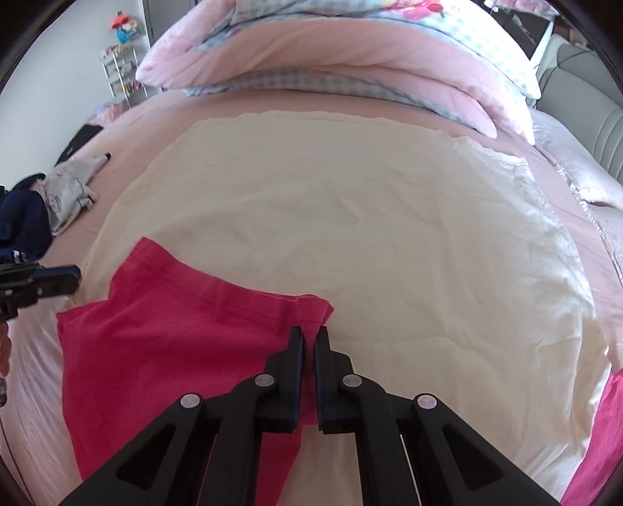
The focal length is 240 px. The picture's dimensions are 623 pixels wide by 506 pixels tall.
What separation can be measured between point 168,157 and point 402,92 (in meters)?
0.447

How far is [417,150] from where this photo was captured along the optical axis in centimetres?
24.7

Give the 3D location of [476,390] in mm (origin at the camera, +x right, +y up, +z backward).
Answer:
(95, -70, -99)

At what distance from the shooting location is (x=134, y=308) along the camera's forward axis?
11.0 cm

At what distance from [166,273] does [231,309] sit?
0.053 meters

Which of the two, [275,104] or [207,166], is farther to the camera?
[275,104]

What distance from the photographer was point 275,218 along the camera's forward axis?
0.182 metres

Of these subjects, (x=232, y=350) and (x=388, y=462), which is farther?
(x=232, y=350)

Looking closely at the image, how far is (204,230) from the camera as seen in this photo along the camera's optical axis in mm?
177

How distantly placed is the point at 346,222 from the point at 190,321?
0.413 ft

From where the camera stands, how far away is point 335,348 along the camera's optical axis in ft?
0.402

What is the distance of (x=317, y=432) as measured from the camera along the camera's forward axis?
3.81 inches

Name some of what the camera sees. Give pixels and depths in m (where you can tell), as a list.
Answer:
- wire shelf [121, 74]
- cream cloth [370, 218]: 0.178 m
- pink garment [175, 343]: 0.099 m

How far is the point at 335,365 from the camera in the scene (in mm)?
72

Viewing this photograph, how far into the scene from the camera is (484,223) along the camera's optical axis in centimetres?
17.4

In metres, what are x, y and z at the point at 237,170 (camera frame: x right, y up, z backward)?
(-0.075, 0.101, -0.226)

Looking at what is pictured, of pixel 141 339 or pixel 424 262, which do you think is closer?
pixel 141 339

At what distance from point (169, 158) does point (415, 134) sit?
34.6cm
